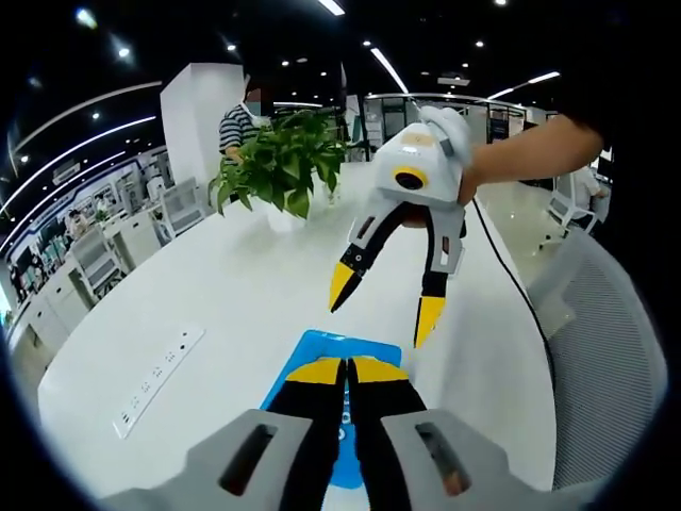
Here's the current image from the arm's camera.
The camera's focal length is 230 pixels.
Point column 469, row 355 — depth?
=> 25.9 centimetres.
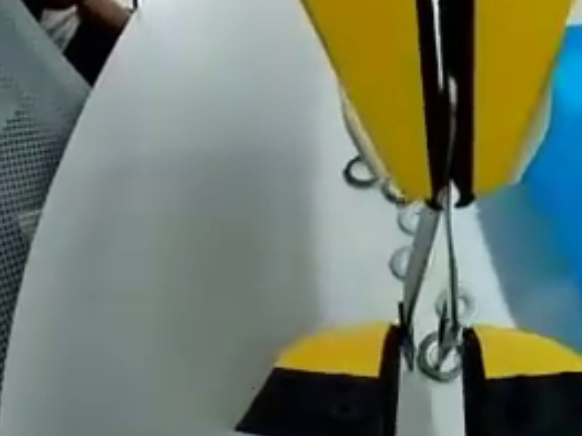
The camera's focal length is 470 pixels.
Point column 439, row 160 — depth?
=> 6.4 centimetres.
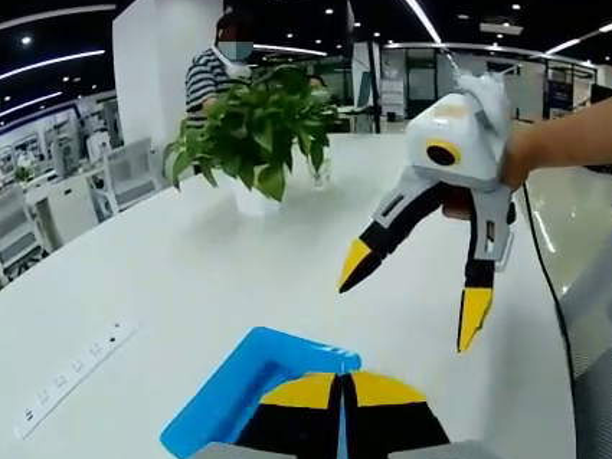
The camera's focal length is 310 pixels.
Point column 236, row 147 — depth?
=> 59.2 centimetres.
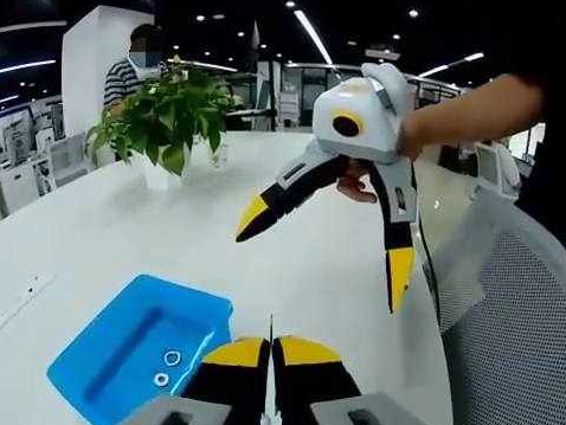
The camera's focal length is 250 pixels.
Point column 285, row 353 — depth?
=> 8.7 centimetres.
